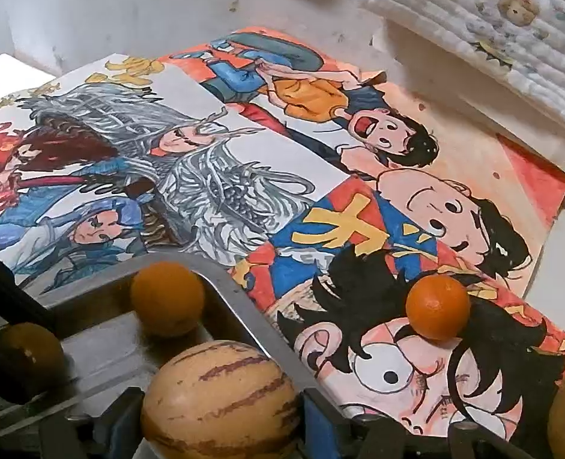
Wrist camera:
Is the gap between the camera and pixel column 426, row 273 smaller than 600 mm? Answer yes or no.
yes

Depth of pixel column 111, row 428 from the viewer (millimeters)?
about 98 mm

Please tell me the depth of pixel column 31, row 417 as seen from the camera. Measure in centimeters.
about 15.9 cm

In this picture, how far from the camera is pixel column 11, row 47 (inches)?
about 40.3 in

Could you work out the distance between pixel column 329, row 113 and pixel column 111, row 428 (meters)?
about 0.328 m

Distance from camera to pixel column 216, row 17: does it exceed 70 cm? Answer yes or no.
no

